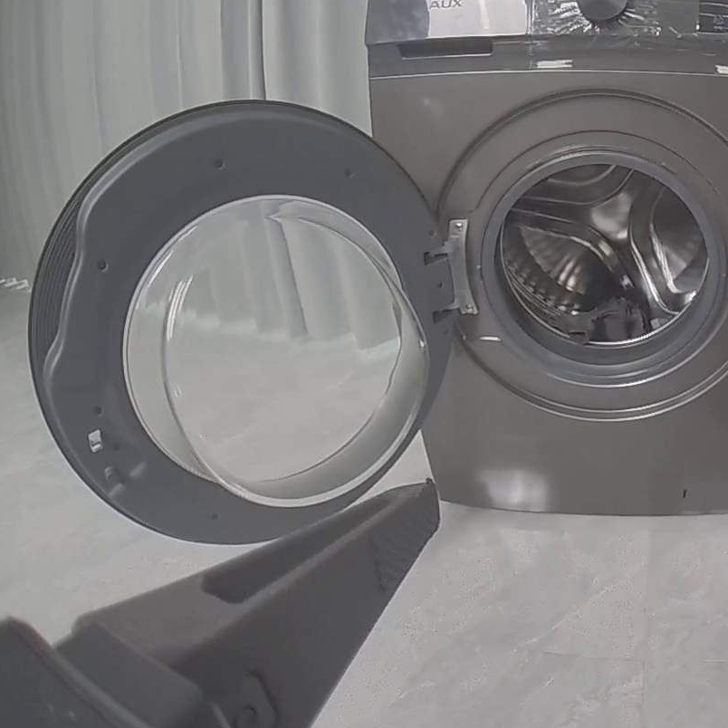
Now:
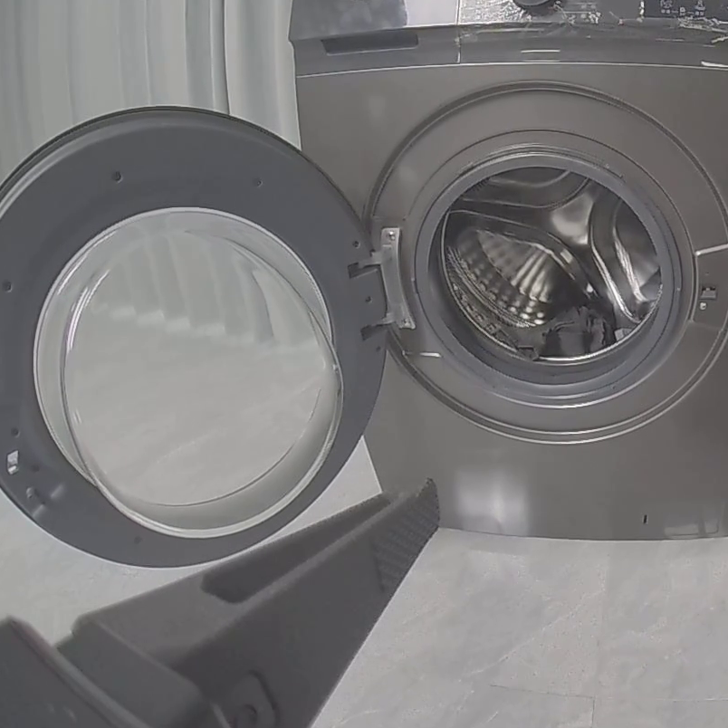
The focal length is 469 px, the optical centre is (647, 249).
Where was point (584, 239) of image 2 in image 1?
[623, 234]
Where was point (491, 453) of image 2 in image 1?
[543, 431]
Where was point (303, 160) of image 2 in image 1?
[385, 154]
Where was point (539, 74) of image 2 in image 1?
[603, 81]
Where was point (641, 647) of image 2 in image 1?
[685, 613]
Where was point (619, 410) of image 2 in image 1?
[666, 388]
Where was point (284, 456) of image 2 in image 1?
[358, 433]
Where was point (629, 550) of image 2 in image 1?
[668, 524]
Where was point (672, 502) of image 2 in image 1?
[710, 476]
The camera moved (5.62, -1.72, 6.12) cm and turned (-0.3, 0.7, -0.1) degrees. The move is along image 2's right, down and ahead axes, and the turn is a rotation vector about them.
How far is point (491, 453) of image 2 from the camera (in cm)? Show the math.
In image 1: (543, 431)
Lens distortion: too large to triangulate
Depth ~ 62.9 cm
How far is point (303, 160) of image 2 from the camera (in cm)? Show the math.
In image 1: (385, 154)
Lens distortion: too large to triangulate
Depth ~ 40.7 cm
